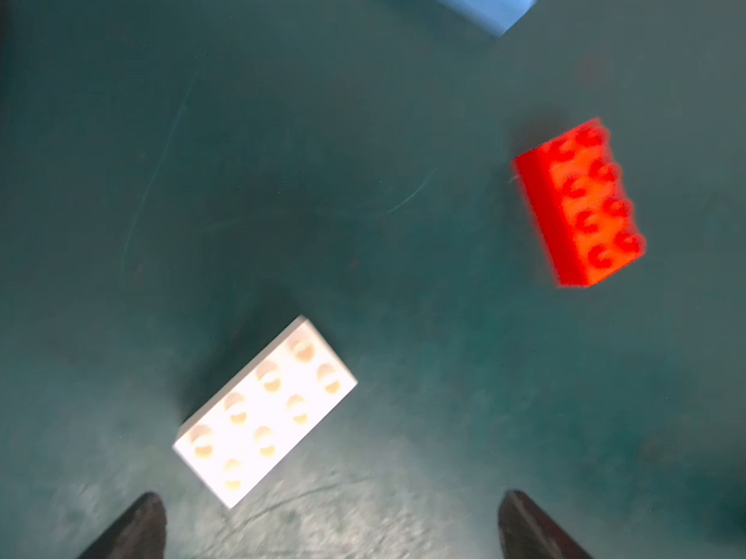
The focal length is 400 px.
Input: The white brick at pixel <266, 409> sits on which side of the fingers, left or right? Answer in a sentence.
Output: To line up with the white brick at pixel <266, 409>, the gripper must shift left.
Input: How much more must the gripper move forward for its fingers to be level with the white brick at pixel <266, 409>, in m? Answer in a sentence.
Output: The white brick at pixel <266, 409> lies ahead of the gripper tips, along the gripper axis, by 0.053 m.
